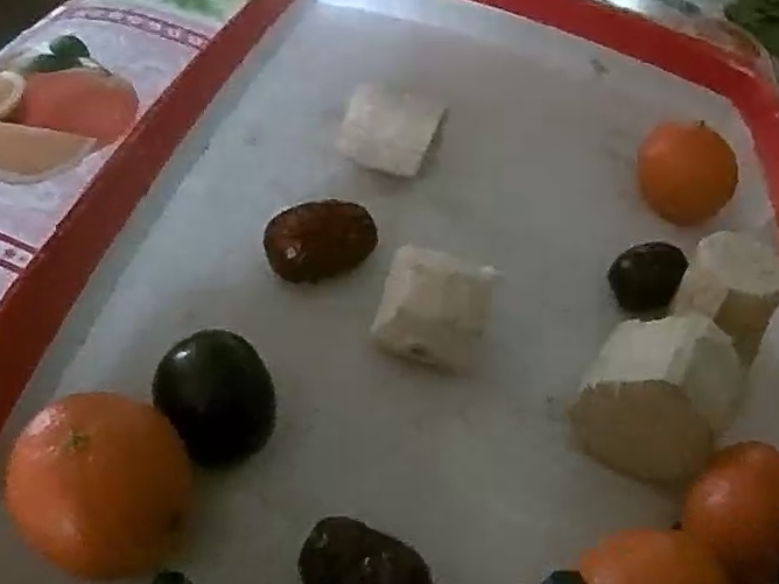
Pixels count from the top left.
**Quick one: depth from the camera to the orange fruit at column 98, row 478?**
about 11.8 centimeters

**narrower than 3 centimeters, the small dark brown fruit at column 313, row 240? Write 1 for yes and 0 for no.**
1

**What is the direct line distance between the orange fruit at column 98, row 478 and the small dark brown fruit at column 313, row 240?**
about 8.4 centimeters

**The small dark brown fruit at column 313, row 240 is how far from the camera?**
about 17.3 centimeters

